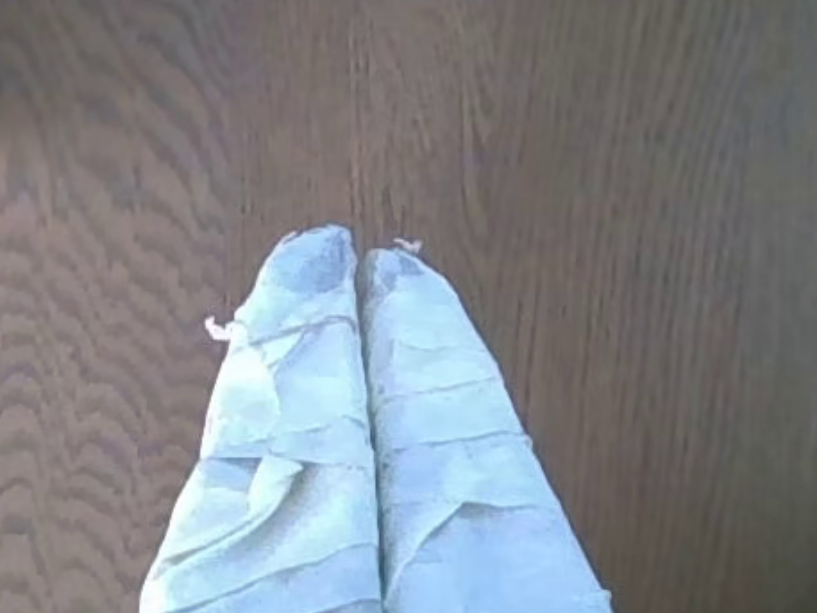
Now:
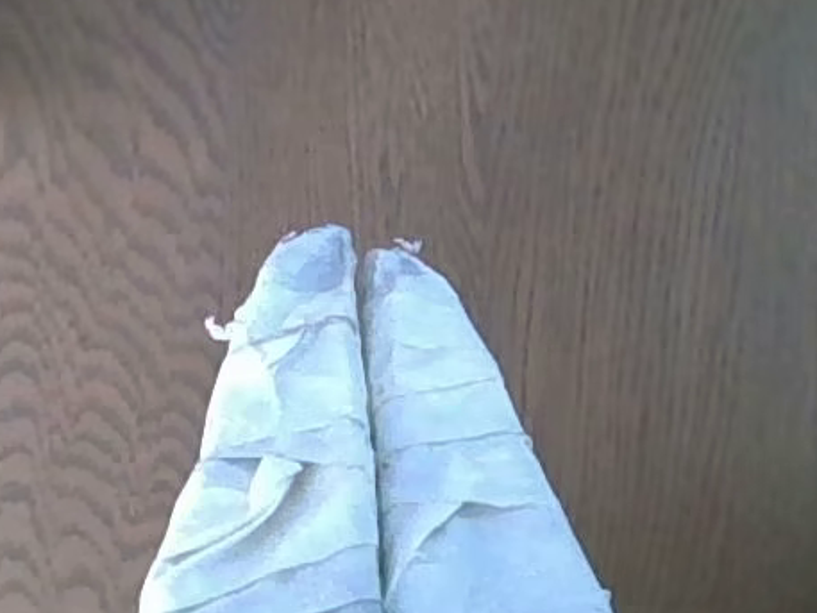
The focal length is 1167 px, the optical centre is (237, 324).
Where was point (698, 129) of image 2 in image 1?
[700, 164]
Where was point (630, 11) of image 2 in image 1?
[633, 46]
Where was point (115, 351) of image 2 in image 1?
[116, 384]
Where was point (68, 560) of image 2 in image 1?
[70, 592]
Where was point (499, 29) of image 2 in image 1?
[502, 63]
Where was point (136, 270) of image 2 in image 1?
[138, 303]
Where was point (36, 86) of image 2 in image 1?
[38, 119]
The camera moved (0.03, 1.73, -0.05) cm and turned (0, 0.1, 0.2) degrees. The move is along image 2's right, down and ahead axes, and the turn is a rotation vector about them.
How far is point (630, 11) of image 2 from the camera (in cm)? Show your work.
Same point in image 1: (633, 46)
Lens distortion: small
Corrected for the turn = (633, 46) rotated by (0, -0.1, -0.2) degrees = (630, 45)
Parallax in y = 45 - 11 = 34 px
Pixels from centre = 45 - 324 = -279 px
Depth = (focal length · move down - pixels from centre · move ahead) / parallax = (1167 · 1.73 - (-279) · (-0.05)) / 34 = (2018.91 - 13.95) / 34 = 2004.96 / 34 = 59.0 cm
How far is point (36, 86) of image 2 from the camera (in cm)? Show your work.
Same point in image 1: (38, 119)
Lens distortion: small
Corrected for the turn = (38, 119) rotated by (0, -0.1, -0.2) degrees = (35, 120)
Parallax in y = 120 - 86 = 34 px
Pixels from centre = 120 - 324 = -204 px
Depth = (focal length · move down - pixels from centre · move ahead) / parallax = (1167 · 1.73 - (-204) · (-0.05)) / 34 = (2018.91 - 10.2) / 34 = 2008.71 / 34 = 59.1 cm
